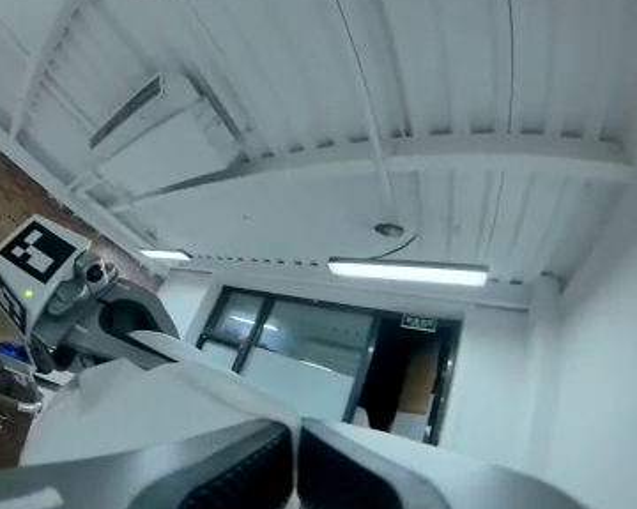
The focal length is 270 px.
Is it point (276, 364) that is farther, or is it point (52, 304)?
point (276, 364)

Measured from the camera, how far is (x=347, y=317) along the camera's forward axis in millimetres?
3215

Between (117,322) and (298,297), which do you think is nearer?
(117,322)

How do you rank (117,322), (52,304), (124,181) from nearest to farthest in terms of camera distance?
(52,304) → (117,322) → (124,181)

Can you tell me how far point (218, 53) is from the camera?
4.518ft

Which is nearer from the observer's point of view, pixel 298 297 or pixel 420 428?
pixel 420 428

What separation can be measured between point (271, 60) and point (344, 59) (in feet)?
1.36

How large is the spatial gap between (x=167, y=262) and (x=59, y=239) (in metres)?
4.95

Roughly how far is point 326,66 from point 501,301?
7.837 ft

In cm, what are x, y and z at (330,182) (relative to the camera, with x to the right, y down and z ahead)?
(9.0, -55.1, 204.4)

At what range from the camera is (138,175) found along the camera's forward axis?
2.09 m

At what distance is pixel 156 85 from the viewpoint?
1.33 metres

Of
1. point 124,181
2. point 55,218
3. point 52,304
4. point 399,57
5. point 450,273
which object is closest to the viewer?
point 52,304

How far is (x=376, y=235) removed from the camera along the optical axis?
2.41 meters

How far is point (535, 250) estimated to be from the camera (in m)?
1.86

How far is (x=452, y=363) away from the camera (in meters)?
2.45

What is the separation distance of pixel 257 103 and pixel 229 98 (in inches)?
8.12

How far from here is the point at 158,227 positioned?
3.46 metres

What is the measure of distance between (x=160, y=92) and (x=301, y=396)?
3047 millimetres

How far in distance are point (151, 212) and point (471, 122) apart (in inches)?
142.42

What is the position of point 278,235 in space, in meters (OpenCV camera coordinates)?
(-0.430, -0.207, 2.886)

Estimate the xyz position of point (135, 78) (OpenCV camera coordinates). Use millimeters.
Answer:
(-1333, -1374, 1599)

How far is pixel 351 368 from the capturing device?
279.1cm
